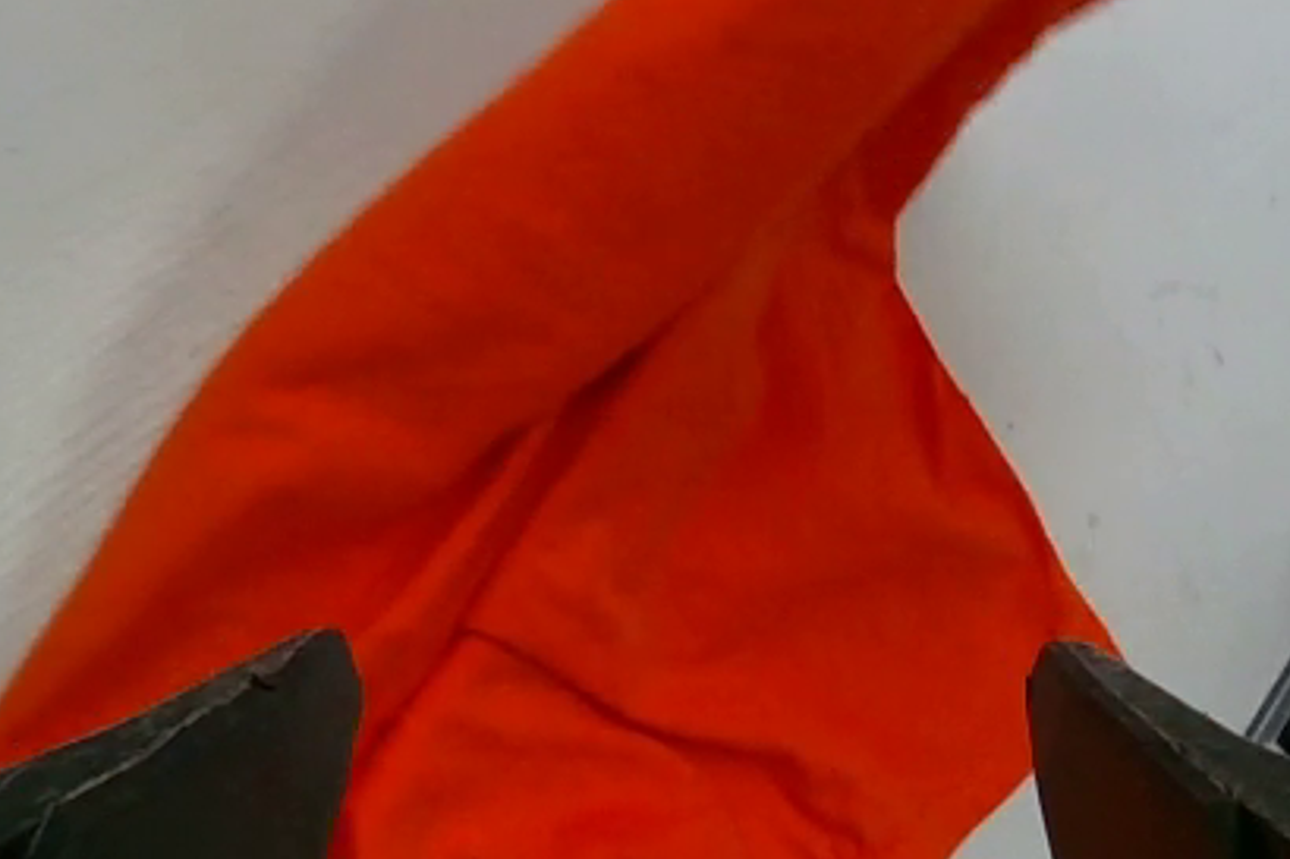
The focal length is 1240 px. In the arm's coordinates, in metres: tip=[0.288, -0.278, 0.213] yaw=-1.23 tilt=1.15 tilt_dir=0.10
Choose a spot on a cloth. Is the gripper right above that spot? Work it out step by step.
Cloth: at (605, 435)
Spot straight below the gripper: (357, 726)
Offset right in the picture ≈ 0.054 m
Offset up in the picture ≈ 0.078 m
Picture right, in the arm's axes = (cos(yaw), sin(yaw)) = (cos(-1.23), sin(-1.23)) = (0.334, -0.942)
Picture up, in the arm's axes = (-sin(yaw), cos(yaw)) = (0.942, 0.334)
Move = offset right * picture right + offset up * picture up = 0.054 * (0.334, -0.942) + 0.078 * (0.942, 0.334) = (0.092, -0.025) m
New position = tip + move = (0.288, -0.278) + (0.092, -0.025) = (0.380, -0.303) m
Length of the move = sqrt(0.092^2 + (-0.025)^2) = 0.095 m
Lined up (within 0.02 m)? 0.095 >= 0.02, so no
